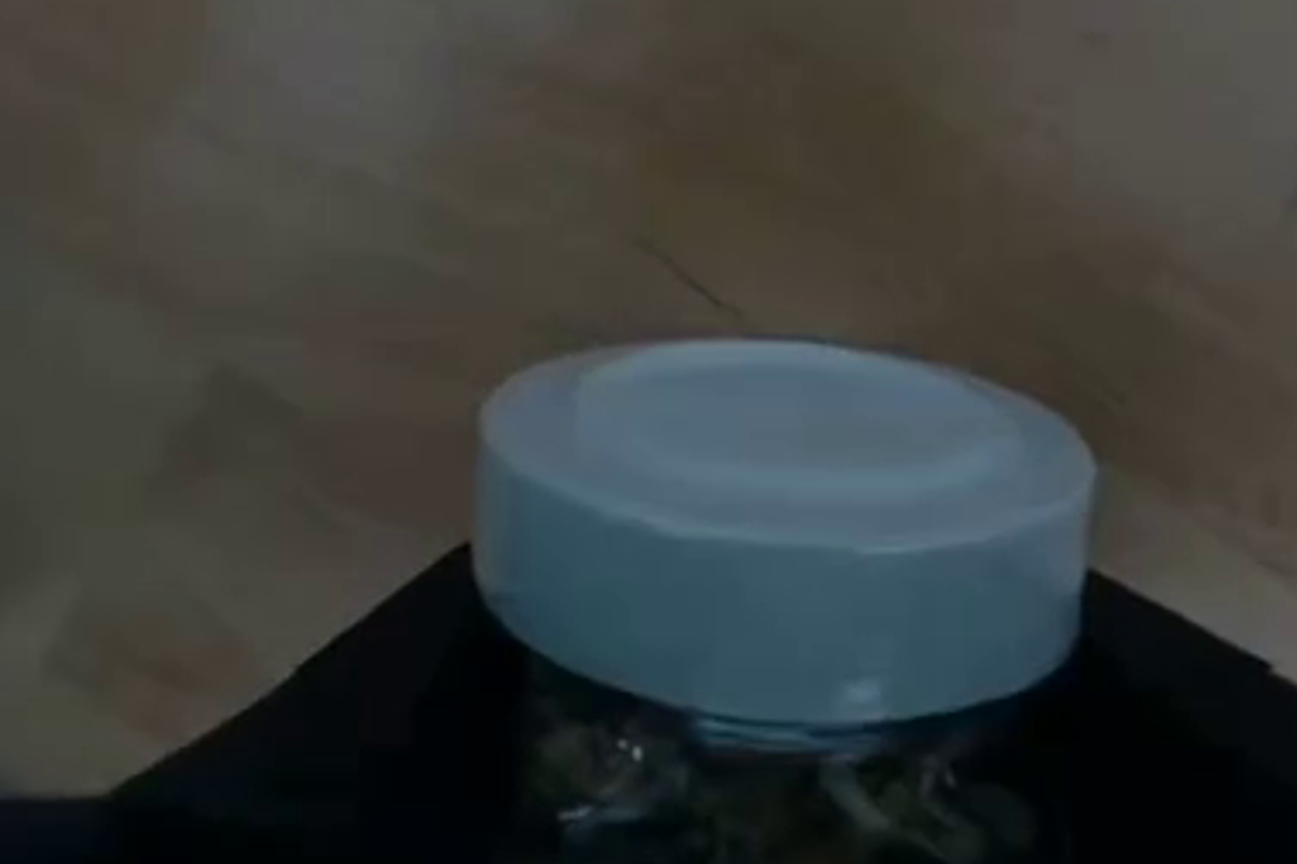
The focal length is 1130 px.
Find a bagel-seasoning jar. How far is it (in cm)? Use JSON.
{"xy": [789, 514], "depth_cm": 7.2}
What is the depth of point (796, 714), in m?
0.071
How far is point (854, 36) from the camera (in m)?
0.099
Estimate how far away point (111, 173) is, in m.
0.109
